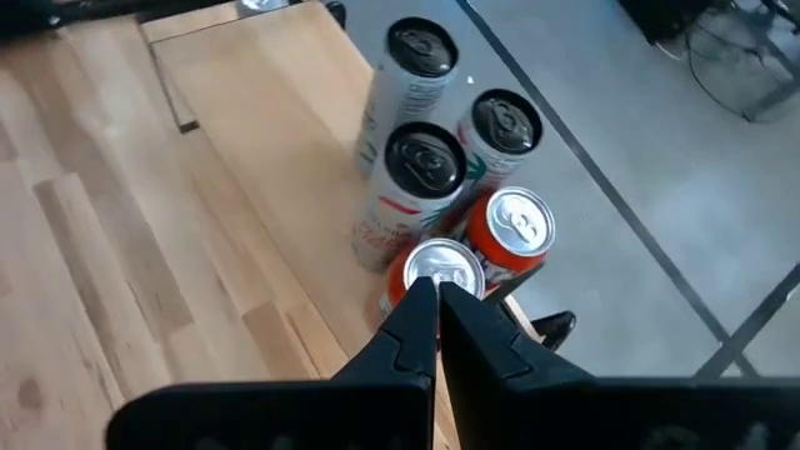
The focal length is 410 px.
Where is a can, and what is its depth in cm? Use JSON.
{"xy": [415, 73], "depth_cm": 27.4}
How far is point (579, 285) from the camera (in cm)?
159.7
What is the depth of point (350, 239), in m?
0.380
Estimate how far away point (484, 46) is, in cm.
199.8
